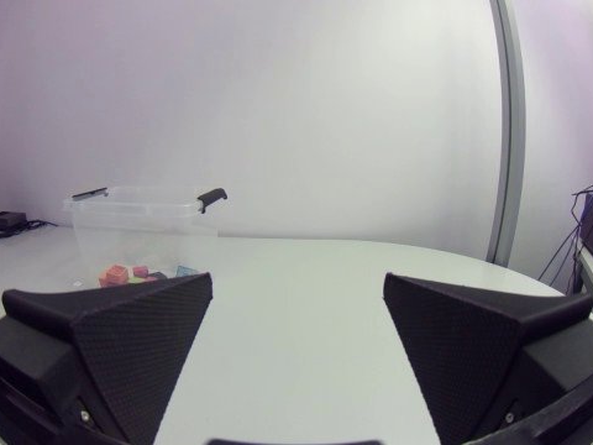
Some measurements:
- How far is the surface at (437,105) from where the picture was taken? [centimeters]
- About 72.9 centimeters.
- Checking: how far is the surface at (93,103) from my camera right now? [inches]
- About 27.2 inches.
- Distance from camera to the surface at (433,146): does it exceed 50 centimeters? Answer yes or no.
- Yes.
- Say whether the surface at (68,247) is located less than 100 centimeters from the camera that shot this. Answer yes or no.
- Yes.
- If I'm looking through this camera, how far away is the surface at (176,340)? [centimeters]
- About 7.4 centimeters.
